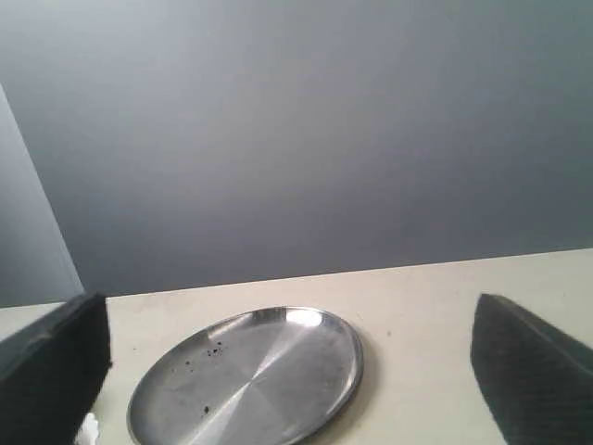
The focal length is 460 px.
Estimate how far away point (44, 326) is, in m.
0.10
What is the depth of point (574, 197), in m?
0.75
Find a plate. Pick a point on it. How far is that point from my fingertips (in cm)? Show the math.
Where the fingertips would meet: pixel (293, 324), depth ≈ 12.0 cm
Plate: pixel (246, 380), depth ≈ 49.0 cm
Forward = object depth - fingertip depth = 49.0 - 12.0 = 37.0 cm
Right of the fingertips ≈ -5.3 cm
Down from the fingertips ≈ 15.8 cm
Straight-line distance = √(forward² + right² + down²) = √(37.0² + (-5.3)² + 15.8²) = 40.6 cm
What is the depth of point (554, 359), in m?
0.09
